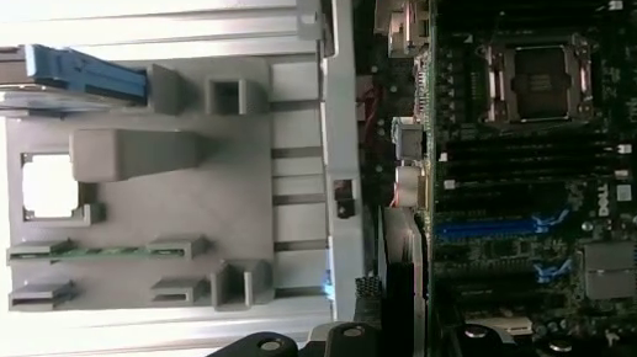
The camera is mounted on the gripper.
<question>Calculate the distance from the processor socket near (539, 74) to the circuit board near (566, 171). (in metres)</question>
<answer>0.083</answer>
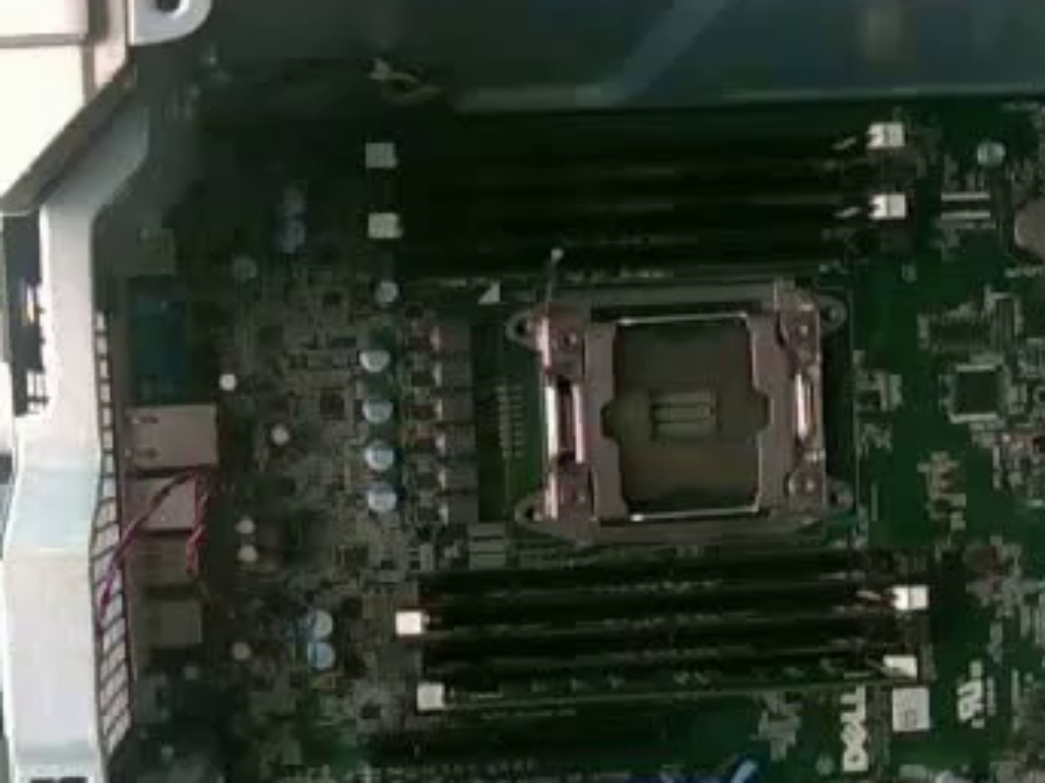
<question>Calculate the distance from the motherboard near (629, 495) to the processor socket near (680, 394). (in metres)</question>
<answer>0.034</answer>
